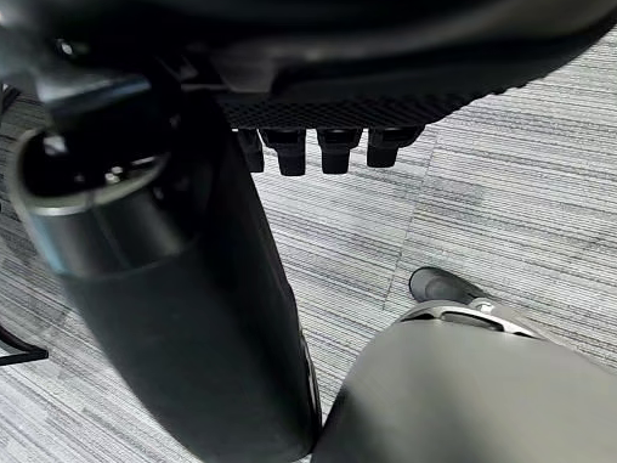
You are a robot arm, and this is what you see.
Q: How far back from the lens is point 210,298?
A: 6.4 centimetres
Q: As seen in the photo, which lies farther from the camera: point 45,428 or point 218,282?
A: point 45,428
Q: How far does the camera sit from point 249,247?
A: 6.9 centimetres
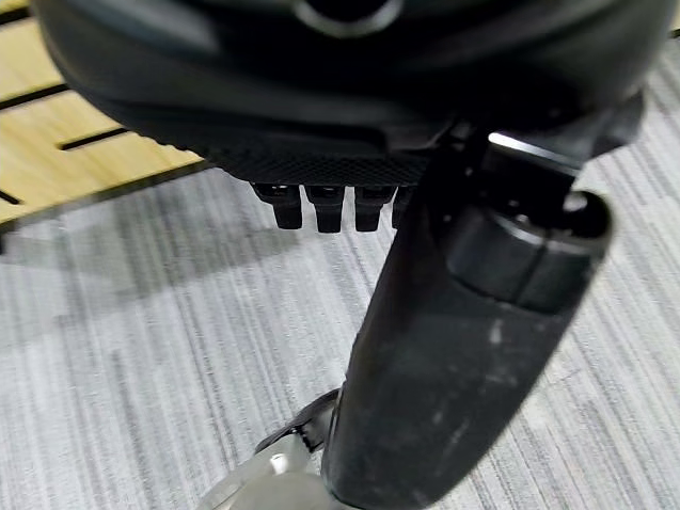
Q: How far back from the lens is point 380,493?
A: 8.3 centimetres
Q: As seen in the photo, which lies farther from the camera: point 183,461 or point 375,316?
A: point 183,461
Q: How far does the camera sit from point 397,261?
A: 6.0 centimetres
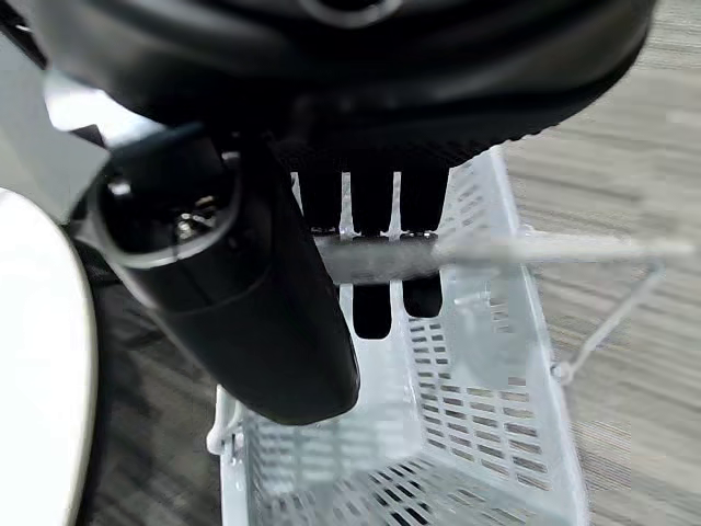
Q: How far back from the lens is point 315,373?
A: 8.2 centimetres
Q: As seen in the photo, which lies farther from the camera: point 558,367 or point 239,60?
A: point 558,367
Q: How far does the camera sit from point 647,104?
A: 72.4 centimetres
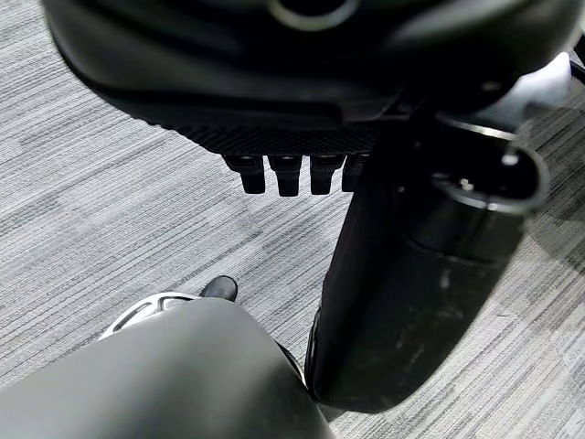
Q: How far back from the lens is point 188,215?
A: 59.8 centimetres
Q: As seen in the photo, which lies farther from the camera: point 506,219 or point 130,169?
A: point 130,169
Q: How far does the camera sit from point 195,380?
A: 10.3 centimetres
